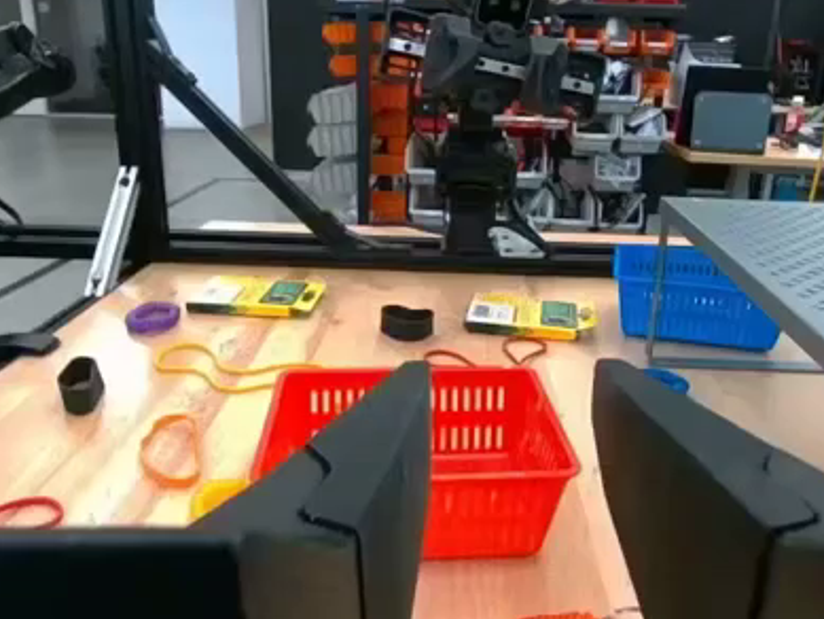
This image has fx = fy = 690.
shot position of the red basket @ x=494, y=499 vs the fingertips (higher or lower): lower
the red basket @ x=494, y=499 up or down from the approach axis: down
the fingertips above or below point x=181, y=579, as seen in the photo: above
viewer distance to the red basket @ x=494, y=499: 325 mm
